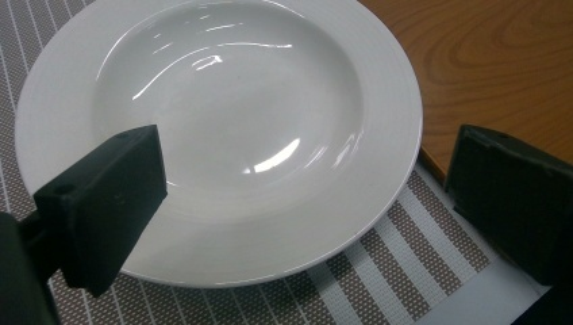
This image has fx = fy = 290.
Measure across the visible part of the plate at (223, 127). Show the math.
Physical size ≈ 20.3 cm
Edge pixels: (16, 143), (419, 143)
Size in the image = 419 - 16 = 403 px
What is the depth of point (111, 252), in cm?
6.6
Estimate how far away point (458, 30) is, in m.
0.24
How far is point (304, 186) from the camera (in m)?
0.16
